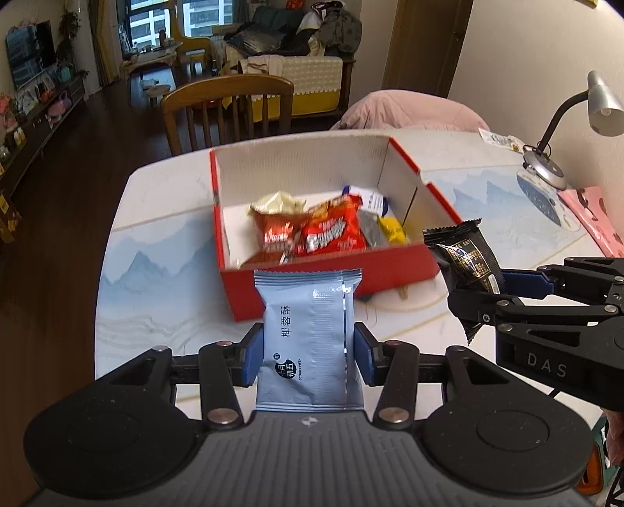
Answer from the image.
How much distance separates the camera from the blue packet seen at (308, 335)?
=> roughly 14.3 cm
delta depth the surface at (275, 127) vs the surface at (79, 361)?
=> roughly 107.1 cm
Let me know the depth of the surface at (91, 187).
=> roughly 159.5 cm
